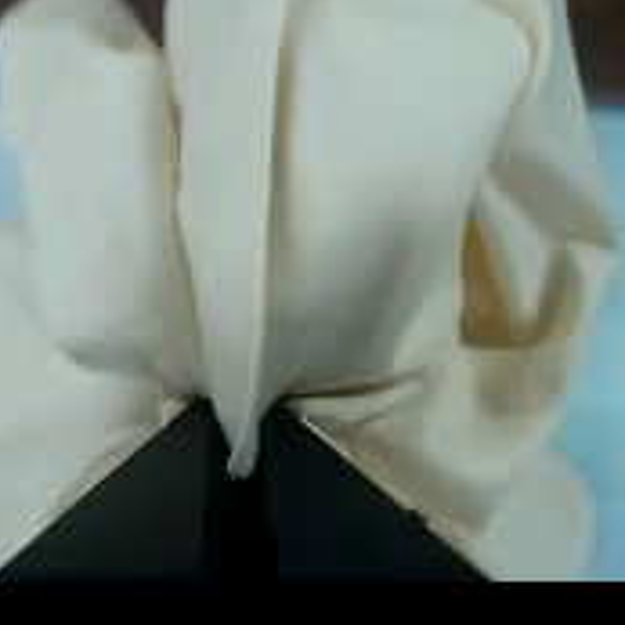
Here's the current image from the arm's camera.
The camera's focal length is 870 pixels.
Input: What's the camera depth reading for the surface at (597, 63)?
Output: 15.9 inches
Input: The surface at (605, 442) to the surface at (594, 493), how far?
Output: 0.9 inches
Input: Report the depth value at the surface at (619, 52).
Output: 15.9 inches
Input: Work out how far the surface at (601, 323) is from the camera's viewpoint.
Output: 15.7 inches
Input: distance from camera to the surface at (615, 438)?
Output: 15.6 inches
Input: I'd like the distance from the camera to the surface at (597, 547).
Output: 15.2 inches
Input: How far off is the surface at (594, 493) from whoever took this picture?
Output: 15.5 inches
